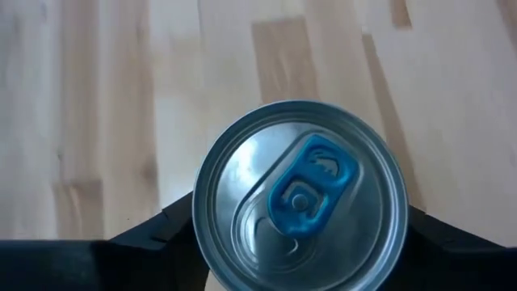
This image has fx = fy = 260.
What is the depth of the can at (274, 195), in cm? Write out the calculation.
True size ≈ 5.8 cm
Endpoints: (194, 195), (406, 195)
Apparent size = 406 - 194 = 212 px
Depth = focal length · true size / apparent size = 260 · 5.8 / 212 = 7.1 cm
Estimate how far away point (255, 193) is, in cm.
7.3
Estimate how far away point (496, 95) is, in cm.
20.5
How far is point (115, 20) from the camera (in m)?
0.23
